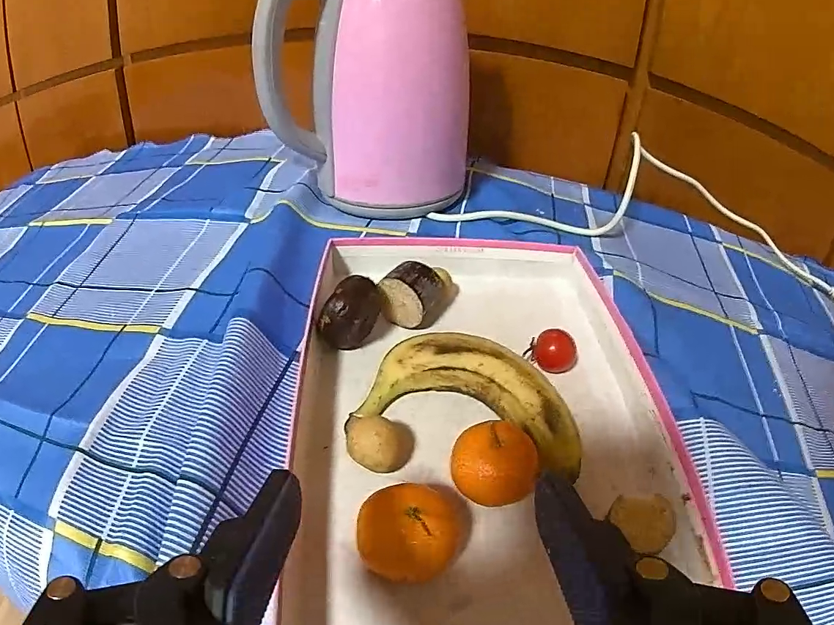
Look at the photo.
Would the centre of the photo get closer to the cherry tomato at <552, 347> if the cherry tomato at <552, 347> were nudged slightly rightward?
no

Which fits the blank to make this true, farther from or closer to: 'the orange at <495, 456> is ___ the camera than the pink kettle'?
closer to

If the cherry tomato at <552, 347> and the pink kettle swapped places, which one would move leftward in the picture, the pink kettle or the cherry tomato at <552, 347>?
the cherry tomato

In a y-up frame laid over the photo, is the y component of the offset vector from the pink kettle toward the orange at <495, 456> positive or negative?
negative

